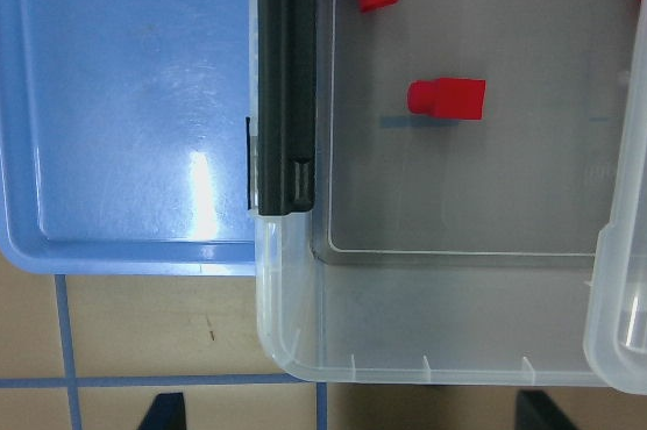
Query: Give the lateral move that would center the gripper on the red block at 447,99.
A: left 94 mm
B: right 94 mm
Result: B
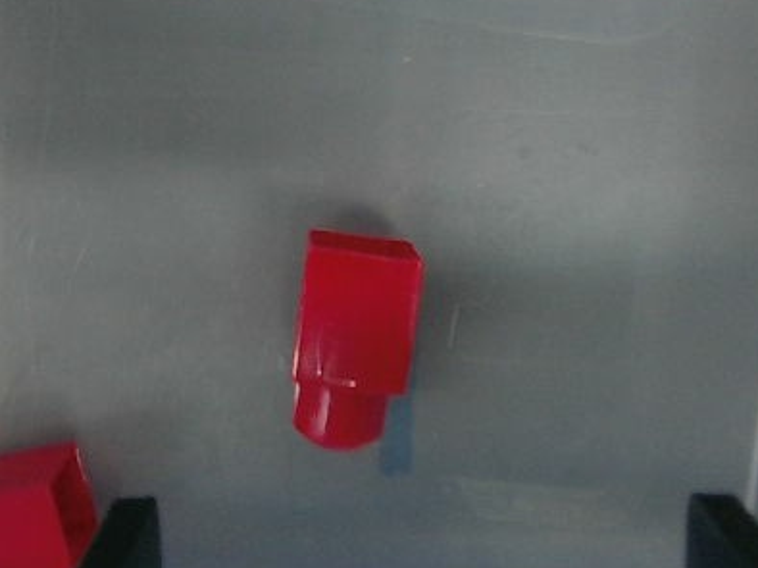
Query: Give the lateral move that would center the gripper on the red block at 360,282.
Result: left 12 mm
